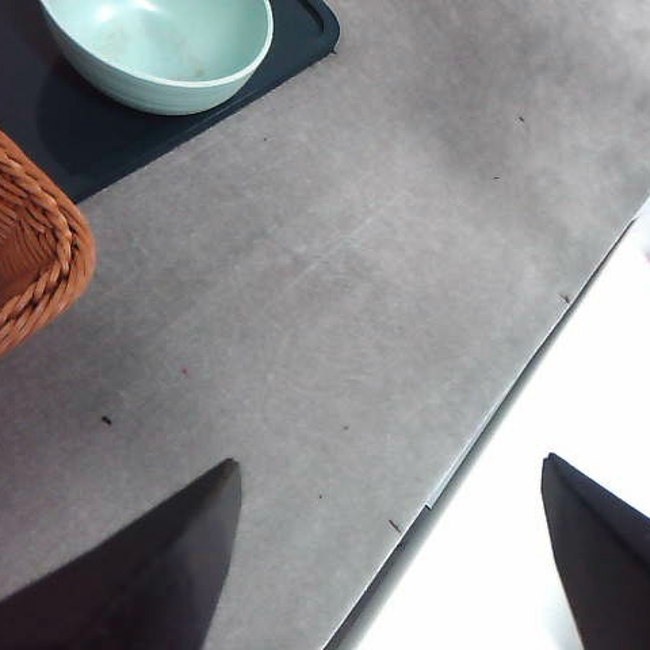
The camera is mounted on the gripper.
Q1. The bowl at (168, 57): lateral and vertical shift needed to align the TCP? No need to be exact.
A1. Translate 5 inches left and 4 inches up.

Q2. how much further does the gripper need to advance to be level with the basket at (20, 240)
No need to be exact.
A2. Estimated 6 inches.

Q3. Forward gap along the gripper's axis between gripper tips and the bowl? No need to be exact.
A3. Something like 12 inches.

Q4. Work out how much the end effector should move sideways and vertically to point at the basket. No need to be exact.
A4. Needs 6 inches left and 0 inches up to point at the basket.

